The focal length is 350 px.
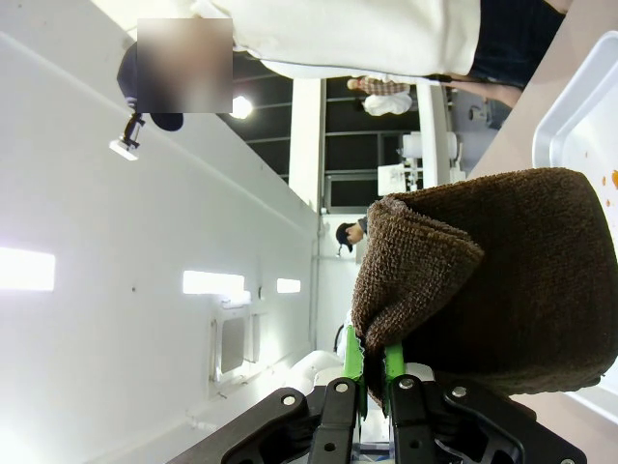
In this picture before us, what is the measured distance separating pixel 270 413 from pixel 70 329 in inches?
74.87

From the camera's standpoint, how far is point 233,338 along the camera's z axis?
331.2cm

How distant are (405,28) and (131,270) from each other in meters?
2.04

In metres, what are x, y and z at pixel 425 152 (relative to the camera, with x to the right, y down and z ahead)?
(0.757, -0.565, 2.062)

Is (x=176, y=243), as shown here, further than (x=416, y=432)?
Yes

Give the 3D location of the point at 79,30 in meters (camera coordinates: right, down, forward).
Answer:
(-1.255, -1.189, 1.425)

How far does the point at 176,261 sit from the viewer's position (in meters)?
2.51

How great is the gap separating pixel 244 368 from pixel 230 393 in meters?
0.47

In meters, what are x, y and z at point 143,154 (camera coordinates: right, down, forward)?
(-1.061, -0.588, 2.123)

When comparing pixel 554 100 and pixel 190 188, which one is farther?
pixel 190 188

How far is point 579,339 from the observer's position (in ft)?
0.38

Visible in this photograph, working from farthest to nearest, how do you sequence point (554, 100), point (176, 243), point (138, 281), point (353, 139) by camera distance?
point (353, 139) → point (176, 243) → point (138, 281) → point (554, 100)

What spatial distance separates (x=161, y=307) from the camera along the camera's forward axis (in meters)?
2.31

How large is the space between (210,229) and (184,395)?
140.7 centimetres

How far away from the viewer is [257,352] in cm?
375.0

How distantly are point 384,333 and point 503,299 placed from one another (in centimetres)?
5.3

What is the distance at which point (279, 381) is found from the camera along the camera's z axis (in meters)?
4.33

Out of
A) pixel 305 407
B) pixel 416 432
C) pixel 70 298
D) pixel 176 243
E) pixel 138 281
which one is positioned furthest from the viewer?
pixel 176 243

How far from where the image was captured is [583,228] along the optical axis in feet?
0.39

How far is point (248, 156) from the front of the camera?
379.1 cm

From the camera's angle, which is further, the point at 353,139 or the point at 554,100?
the point at 353,139

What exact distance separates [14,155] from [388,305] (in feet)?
5.76

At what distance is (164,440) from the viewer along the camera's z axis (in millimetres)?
2132
